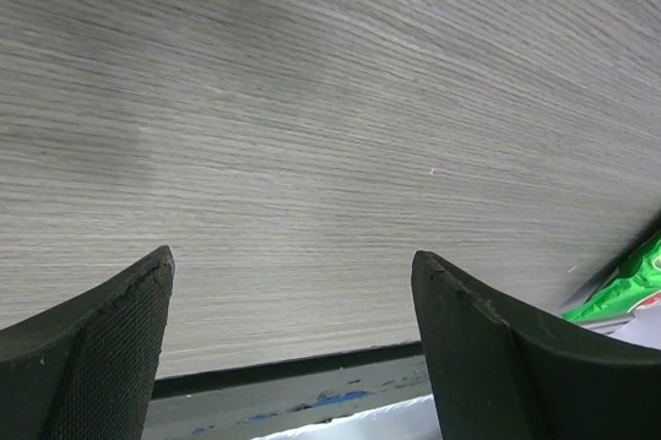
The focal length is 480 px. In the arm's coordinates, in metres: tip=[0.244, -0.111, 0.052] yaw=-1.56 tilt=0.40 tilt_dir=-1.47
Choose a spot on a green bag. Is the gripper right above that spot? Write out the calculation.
Green bag: at (659, 275)
Where the gripper would land: (252, 165)
Offset right in the image ≈ 0.357 m
Offset up in the image ≈ -0.248 m
Image right, in the arm's axes = (cos(yaw), sin(yaw)) = (cos(-1.56), sin(-1.56)) = (0.011, -1.000)
Image up, in the arm's axes = (-sin(yaw), cos(yaw)) = (1.000, 0.011)
Move = offset right × image right + offset up × image up = 0.357 × (0.011, -1.000) + (-0.248) × (1.000, 0.011) = (-0.244, -0.360) m
New position = tip + move = (0.244, -0.111) + (-0.244, -0.360) = (0.000, -0.471) m
Distance to move = √((-0.244)² + (-0.360)²) = 0.435 m
Lined up (within 0.02 m)? 0.435 ≥ 0.02, so no
